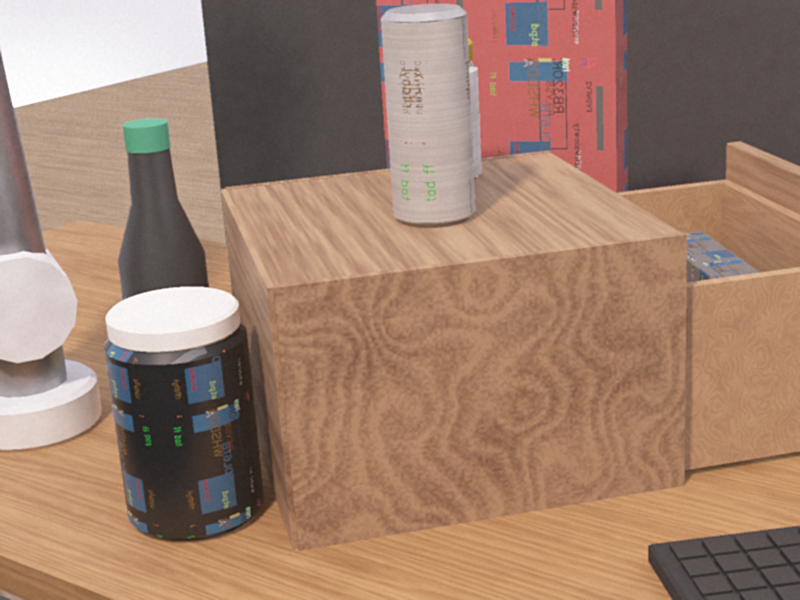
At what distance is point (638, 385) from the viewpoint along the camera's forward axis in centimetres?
82.9

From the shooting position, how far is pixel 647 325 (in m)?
0.818

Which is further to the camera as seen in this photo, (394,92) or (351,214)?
(351,214)

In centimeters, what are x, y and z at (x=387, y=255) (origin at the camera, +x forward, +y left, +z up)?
(80.3, 0.7, 2.7)

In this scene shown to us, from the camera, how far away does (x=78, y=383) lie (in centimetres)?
99.4

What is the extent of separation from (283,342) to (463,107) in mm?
190

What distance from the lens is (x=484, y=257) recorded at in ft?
2.585

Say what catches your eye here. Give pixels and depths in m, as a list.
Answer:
- jar [184, 413]: 0.796 m

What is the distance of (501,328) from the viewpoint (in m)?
0.796

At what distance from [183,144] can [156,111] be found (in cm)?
75.3

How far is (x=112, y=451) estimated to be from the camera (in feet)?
3.153

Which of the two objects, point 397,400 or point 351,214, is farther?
point 351,214

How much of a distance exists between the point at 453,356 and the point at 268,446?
0.157 metres

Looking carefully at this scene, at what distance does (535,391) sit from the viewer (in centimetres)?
81.4

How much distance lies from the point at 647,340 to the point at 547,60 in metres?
0.320

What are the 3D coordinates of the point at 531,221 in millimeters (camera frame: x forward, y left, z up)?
(854, -83, 50)

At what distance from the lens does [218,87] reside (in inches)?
68.06
